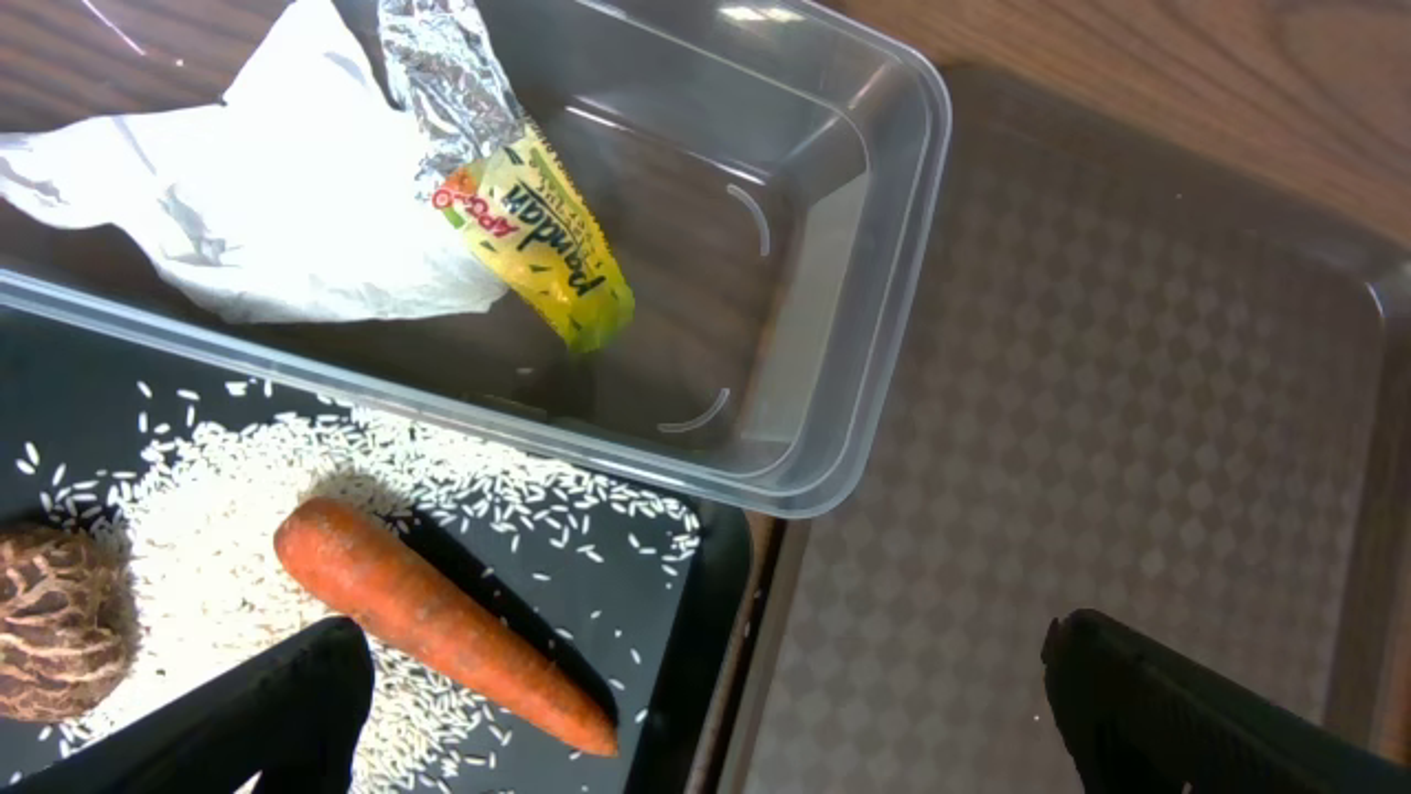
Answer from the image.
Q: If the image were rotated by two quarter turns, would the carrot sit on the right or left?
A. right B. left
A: A
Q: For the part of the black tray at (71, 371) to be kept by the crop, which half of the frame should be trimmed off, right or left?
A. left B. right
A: B
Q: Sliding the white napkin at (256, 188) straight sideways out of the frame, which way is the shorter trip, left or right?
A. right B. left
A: B
